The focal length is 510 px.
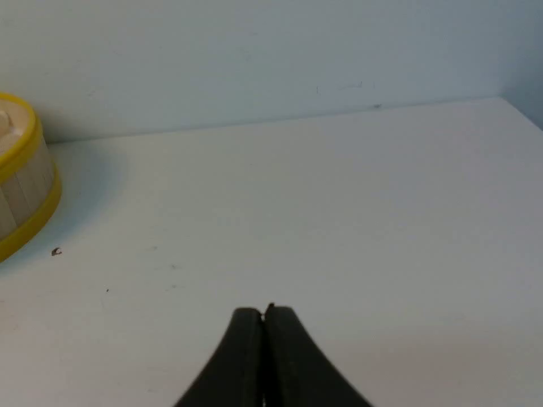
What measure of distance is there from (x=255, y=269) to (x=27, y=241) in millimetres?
196

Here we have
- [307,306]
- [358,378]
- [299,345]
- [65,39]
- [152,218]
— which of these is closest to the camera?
[299,345]

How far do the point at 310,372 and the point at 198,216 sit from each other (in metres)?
0.355

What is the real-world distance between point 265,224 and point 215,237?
0.043m

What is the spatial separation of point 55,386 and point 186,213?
18.2cm

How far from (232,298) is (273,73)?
0.287 m

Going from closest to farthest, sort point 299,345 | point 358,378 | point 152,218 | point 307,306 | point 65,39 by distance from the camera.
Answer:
point 299,345, point 358,378, point 307,306, point 152,218, point 65,39

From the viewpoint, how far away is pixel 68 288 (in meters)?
0.367

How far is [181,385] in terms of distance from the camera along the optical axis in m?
0.292

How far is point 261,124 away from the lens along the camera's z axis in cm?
57.5

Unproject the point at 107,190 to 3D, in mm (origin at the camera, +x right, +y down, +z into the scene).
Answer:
(-155, -13, 479)

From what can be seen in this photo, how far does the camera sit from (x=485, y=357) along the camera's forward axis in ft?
0.983

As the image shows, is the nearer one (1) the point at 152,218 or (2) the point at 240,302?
(2) the point at 240,302

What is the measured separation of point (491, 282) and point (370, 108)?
0.287 metres

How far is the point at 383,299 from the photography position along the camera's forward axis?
34.1cm

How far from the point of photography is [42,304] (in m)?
0.353

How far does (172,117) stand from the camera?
56.8 cm

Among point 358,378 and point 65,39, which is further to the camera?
point 65,39

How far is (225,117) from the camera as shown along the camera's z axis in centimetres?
57.4

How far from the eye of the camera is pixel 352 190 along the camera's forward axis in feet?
1.491

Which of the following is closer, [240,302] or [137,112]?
[240,302]

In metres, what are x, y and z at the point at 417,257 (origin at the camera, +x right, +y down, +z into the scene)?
(0.105, 0.039, 0.375)

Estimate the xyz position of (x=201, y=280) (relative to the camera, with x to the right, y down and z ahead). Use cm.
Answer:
(-5.1, 5.6, 36.6)
